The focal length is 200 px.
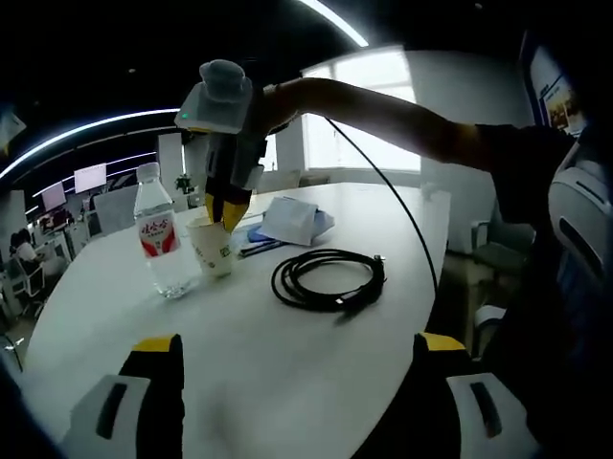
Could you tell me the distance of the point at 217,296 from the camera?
232mm

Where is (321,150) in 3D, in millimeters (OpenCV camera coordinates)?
(266, -1385, 2853)

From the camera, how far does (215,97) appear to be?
0.13m

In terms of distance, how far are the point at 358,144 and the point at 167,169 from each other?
17.273 ft

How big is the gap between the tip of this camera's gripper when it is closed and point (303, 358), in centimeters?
5.0

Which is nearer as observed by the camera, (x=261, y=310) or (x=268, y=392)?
(x=268, y=392)

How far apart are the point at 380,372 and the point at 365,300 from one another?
8.9 cm

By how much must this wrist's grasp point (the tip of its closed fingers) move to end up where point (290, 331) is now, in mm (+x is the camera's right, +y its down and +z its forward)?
(-10, 34, 53)

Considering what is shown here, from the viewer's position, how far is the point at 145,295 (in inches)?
8.72

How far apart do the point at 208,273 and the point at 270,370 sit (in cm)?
18.6

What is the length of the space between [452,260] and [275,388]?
236.1 cm

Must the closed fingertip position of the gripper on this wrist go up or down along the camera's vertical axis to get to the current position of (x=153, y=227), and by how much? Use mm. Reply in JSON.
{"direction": "up", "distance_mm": 67}

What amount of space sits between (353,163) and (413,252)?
8.285 feet

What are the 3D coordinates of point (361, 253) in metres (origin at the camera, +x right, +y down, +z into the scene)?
(0.098, 0.021, 0.333)

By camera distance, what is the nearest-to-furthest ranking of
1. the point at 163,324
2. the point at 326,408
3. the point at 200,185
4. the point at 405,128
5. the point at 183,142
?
the point at 326,408 < the point at 163,324 < the point at 405,128 < the point at 200,185 < the point at 183,142

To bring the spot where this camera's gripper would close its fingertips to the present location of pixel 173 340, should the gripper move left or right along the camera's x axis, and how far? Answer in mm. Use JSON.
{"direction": "left", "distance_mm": 66}

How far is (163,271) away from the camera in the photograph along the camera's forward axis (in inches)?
8.19

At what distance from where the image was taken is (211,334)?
169 millimetres

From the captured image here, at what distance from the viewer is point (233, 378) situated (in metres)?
0.12

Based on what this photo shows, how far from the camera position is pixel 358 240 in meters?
0.39

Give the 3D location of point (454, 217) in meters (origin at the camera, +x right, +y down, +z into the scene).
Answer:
(1.678, -0.266, 1.780)

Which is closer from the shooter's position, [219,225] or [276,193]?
[219,225]

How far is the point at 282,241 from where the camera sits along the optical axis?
395mm

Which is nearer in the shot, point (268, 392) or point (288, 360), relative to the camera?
point (268, 392)

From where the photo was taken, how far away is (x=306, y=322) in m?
0.19

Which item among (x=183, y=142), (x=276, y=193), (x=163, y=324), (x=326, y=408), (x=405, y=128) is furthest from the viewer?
(x=183, y=142)

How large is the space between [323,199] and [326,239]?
0.53 metres
